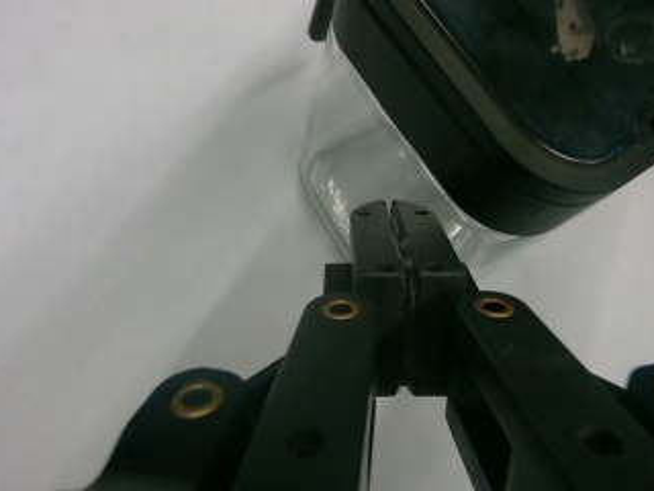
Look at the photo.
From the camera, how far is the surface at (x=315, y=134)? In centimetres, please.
Estimated at 17.3 cm.
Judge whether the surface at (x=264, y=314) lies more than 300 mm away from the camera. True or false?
False.
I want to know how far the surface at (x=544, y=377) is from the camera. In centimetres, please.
5.8 cm.
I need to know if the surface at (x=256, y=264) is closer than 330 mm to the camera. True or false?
True.
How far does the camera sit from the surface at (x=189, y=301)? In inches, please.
It's about 5.5 in away.
